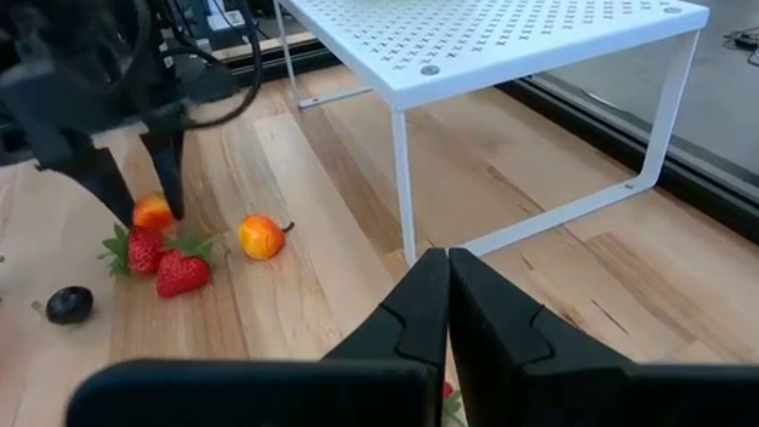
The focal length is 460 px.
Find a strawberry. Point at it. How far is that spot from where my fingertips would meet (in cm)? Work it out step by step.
Where the fingertips would meet: at (451, 265), depth ≈ 10.9 cm
Strawberry: at (185, 270), depth ≈ 30.3 cm
Ahead = object depth − fingertip depth = 30.3 − 10.9 = 19.4 cm
Right of the fingertips ≈ -15.6 cm
Down from the fingertips ≈ 3.7 cm
Distance = √(ahead² + right² + down²) = √(19.4² + (-15.6)² + 3.7²) = 25.2 cm
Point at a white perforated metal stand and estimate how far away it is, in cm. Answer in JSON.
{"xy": [455, 34], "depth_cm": 28.4}
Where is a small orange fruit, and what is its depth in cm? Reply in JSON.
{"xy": [153, 216], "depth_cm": 34.7}
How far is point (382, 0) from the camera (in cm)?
36.3
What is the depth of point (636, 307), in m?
0.277
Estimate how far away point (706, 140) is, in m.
2.059
